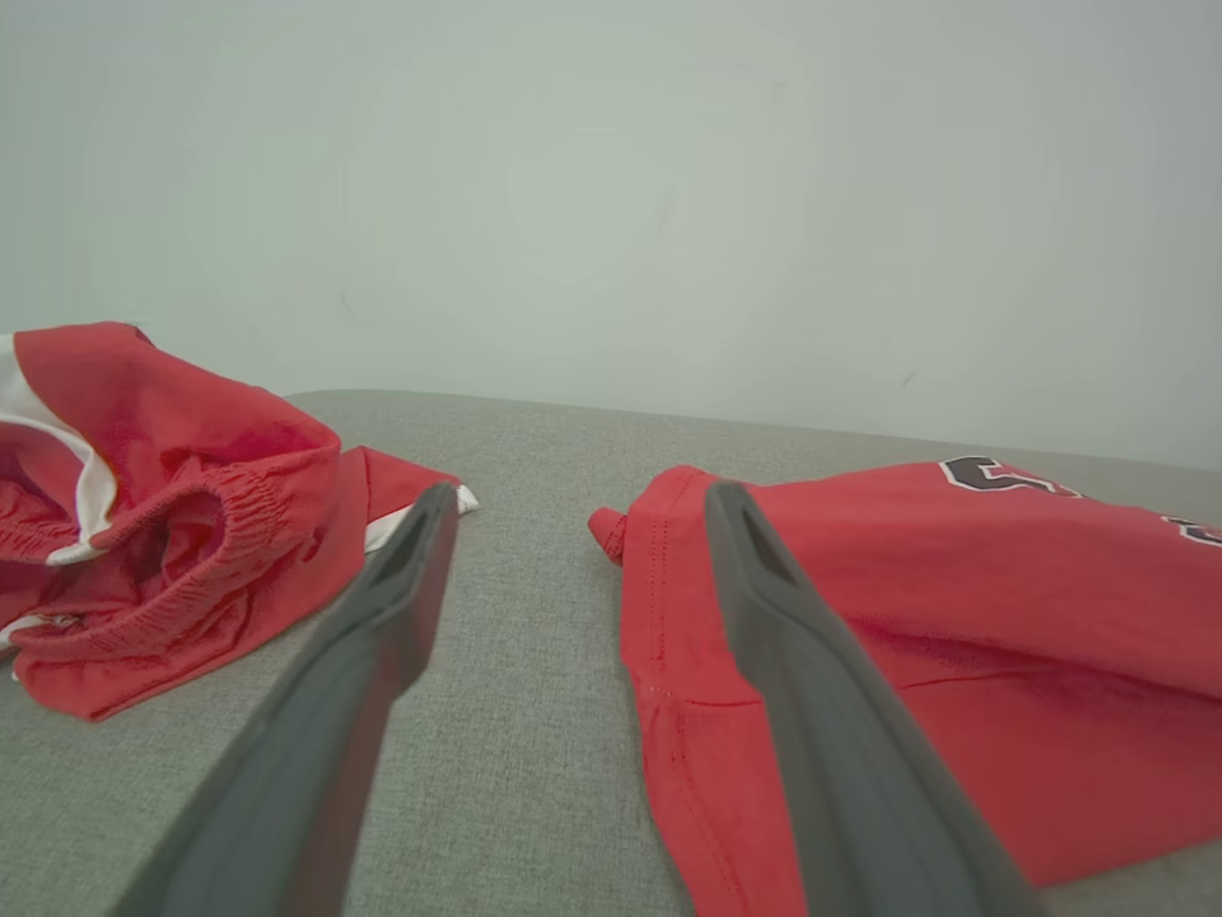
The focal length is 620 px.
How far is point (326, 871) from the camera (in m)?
0.06
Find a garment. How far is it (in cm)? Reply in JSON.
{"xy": [150, 507], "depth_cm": 21.8}
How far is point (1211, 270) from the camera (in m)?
0.56
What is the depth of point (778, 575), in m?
0.09
